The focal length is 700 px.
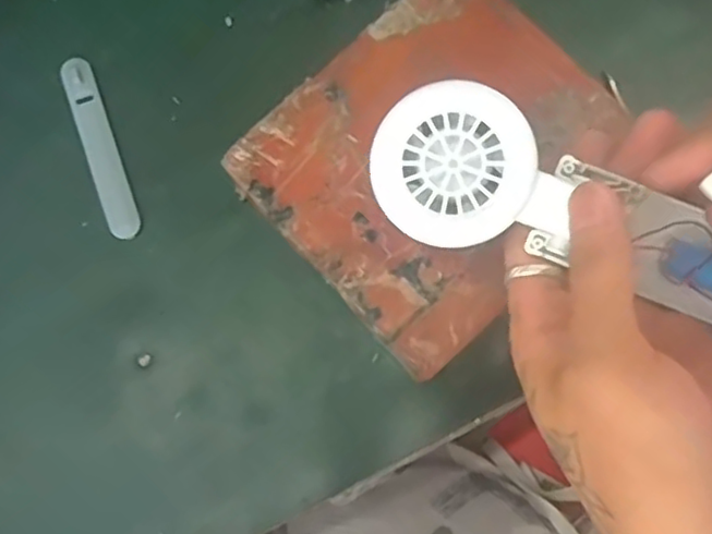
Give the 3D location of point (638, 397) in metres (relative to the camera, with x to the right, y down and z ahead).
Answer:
(0.084, 0.039, 0.209)

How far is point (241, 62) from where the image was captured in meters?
0.354

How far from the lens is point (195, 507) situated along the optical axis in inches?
12.30

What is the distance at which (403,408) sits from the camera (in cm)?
32.4

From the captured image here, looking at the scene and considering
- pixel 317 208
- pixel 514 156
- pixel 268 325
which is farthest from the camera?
pixel 268 325

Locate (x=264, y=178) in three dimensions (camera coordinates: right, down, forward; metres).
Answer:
(-0.039, -0.038, 0.300)

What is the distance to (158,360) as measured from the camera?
0.327 m

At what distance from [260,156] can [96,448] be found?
15.1cm

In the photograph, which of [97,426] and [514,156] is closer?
[514,156]

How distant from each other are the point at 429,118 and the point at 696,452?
13.5 centimetres

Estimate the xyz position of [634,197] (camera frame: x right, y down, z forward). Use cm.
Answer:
(10.2, -2.5, 25.9)

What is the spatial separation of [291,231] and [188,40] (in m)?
0.130

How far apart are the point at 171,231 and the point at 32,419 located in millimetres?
106

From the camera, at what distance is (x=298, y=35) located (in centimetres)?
35.6

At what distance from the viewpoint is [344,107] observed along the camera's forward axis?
1.004 ft

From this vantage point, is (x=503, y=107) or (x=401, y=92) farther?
(x=401, y=92)

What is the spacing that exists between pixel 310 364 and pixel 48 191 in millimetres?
152

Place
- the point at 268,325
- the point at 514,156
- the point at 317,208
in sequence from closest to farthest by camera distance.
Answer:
the point at 514,156 < the point at 317,208 < the point at 268,325

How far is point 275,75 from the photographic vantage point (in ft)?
1.155

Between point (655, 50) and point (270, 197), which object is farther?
point (655, 50)

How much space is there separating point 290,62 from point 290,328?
0.134m

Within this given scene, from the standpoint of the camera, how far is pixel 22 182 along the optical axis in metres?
0.341

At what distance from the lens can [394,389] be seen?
0.326 meters
